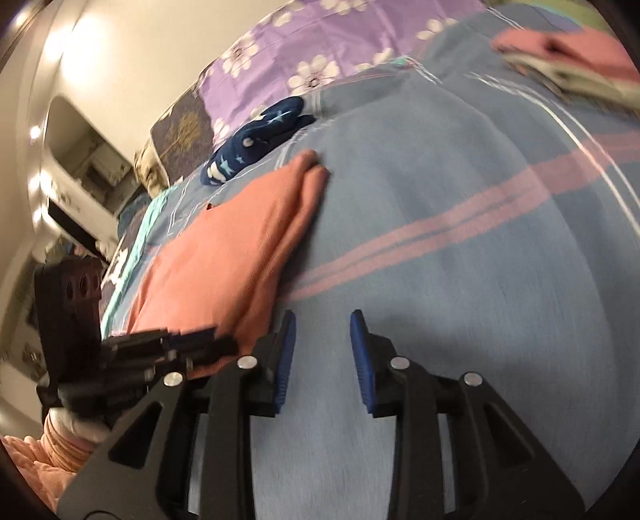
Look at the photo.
Estimate how far from the lens pixel (319, 159) is. (Unit: inches)
Approx. 11.2in
In this picture, how far from the camera is pixel (297, 312) (inches)?
Approx. 6.9in
From where the camera is, is pixel (290, 70) the more distant one compared to pixel (122, 163)? (yes/no)
No
